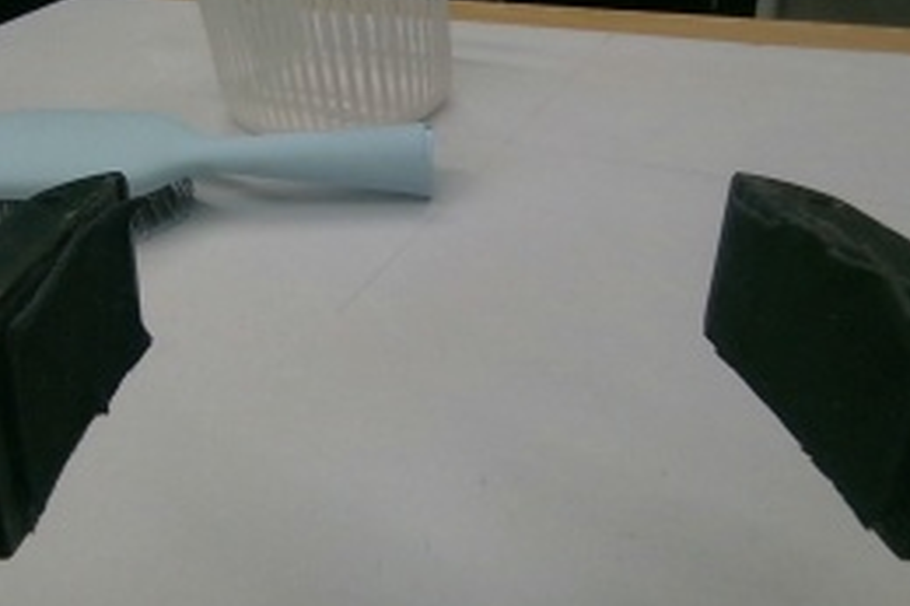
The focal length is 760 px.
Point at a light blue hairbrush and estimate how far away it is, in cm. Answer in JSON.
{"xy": [12, 152], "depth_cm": 31.5}
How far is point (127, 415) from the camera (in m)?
0.233
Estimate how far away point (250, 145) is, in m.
0.317
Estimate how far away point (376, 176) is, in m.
0.310
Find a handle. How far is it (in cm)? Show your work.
Position in the image: (372, 155)
Endpoints: (197, 159), (432, 159)
Span in pixels = 432 - 197 = 235 px
Physical span: about 9.7 cm
Depth = focal length * physical span / span in pixels = 760 * 9.7 / 235 = 31.4 cm
